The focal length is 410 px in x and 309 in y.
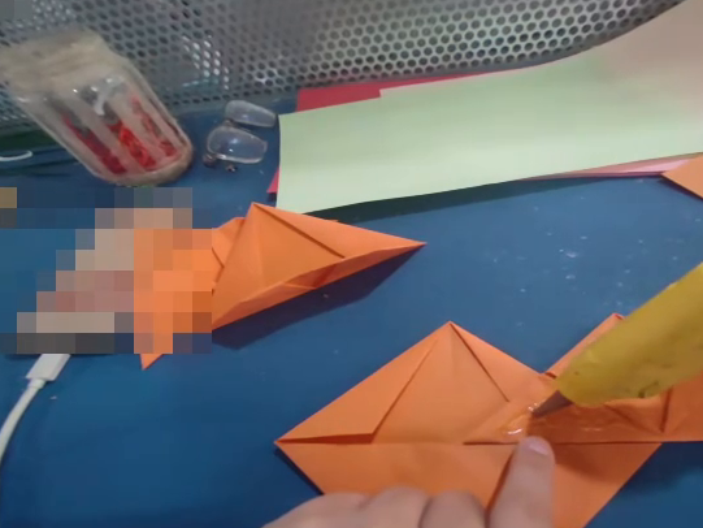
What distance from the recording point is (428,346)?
186 mm

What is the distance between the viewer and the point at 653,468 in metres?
0.12

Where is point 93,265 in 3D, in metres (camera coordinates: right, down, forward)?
(-0.160, 0.003, 0.279)

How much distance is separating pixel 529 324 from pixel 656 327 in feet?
0.28

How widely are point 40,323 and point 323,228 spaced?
194mm

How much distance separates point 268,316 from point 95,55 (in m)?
0.25

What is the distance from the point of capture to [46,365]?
230mm

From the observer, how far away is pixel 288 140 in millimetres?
386

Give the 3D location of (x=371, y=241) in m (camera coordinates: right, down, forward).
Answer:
(0.013, -0.017, 0.245)

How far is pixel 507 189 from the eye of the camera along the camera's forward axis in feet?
0.89

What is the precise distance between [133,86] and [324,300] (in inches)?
9.68

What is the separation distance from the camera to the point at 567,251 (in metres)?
0.22

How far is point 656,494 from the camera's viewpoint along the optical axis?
0.12 m

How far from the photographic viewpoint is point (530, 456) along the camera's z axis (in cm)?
12.9

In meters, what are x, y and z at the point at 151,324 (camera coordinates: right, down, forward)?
(-0.107, 0.045, 0.232)

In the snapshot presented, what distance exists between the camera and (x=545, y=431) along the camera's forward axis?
0.14 m

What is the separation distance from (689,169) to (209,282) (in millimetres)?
301
